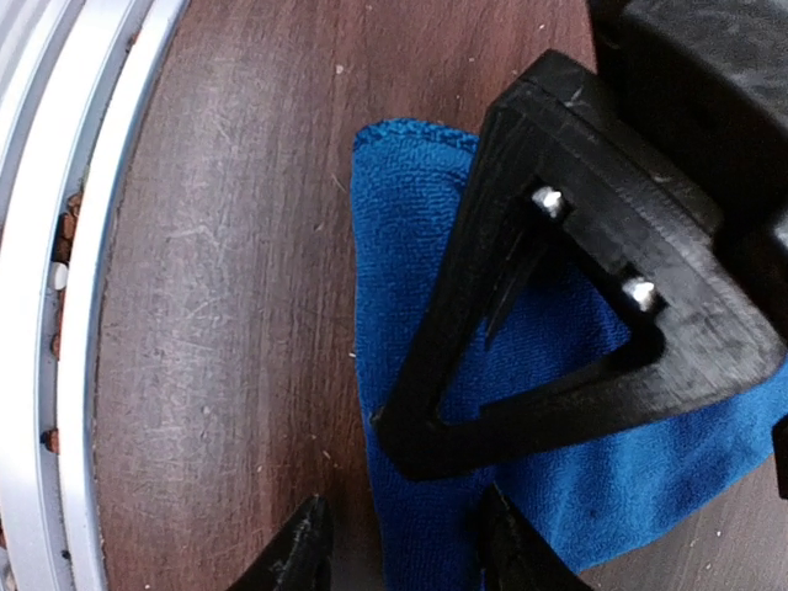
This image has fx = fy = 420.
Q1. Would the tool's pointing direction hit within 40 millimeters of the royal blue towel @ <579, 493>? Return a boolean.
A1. False

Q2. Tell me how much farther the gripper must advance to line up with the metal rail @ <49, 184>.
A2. 3.4 centimeters.

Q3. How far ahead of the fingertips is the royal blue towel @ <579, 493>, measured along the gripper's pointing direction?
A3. 1.4 centimeters.

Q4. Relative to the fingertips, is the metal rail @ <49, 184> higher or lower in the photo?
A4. Higher.

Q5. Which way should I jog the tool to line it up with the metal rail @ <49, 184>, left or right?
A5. Left.

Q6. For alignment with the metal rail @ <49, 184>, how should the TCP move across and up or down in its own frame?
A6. 10.7 centimeters to the left and 8.0 centimeters up.

